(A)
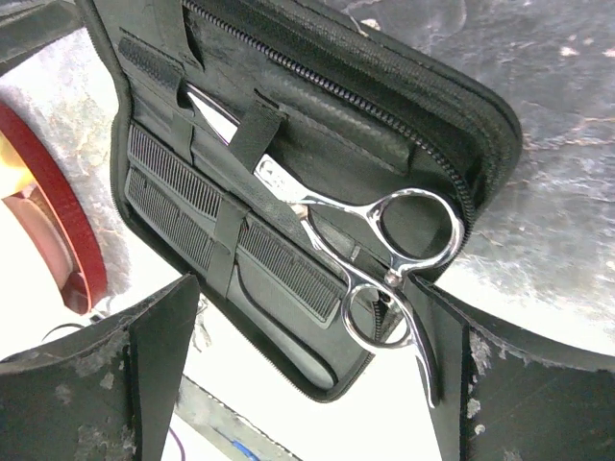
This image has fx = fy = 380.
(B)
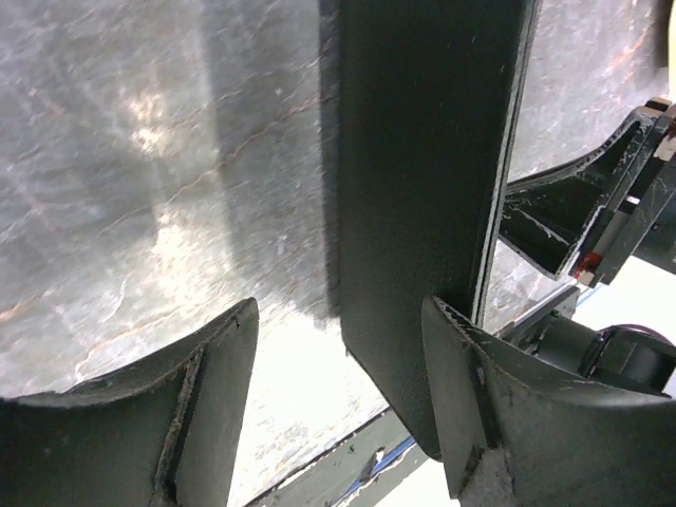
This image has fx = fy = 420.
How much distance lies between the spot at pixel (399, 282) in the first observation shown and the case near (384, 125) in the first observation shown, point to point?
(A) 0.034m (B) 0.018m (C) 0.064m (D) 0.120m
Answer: C
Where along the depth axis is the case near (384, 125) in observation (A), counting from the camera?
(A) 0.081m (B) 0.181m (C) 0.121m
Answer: C
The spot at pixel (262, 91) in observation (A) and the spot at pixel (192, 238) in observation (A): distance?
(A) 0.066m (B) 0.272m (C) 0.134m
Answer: C
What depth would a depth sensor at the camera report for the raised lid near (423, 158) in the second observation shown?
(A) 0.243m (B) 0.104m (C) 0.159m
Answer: C
